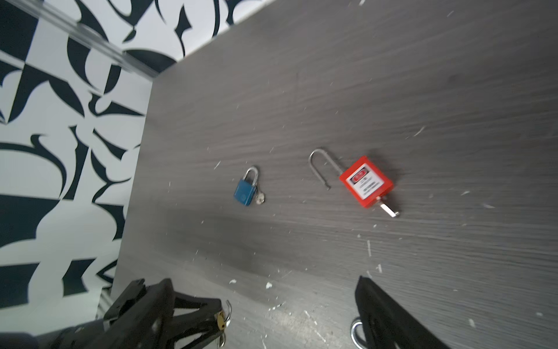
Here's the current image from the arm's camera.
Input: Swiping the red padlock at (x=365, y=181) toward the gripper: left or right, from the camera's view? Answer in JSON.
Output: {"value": "left"}
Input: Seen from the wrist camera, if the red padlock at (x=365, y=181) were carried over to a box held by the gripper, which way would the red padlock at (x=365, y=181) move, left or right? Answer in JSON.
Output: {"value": "left"}
